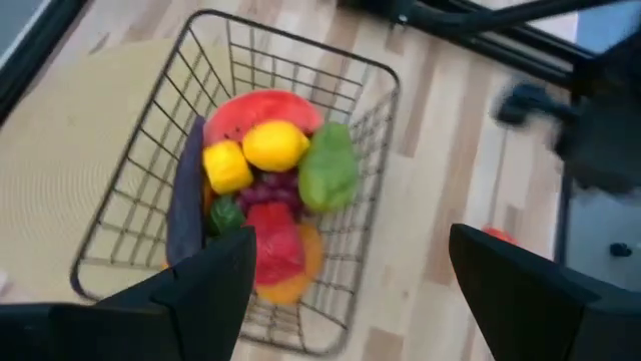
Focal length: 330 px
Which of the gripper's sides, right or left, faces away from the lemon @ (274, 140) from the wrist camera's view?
right

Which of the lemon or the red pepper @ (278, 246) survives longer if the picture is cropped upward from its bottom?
the lemon

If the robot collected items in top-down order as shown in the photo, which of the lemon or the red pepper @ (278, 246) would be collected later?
the red pepper

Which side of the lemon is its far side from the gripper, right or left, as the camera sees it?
left

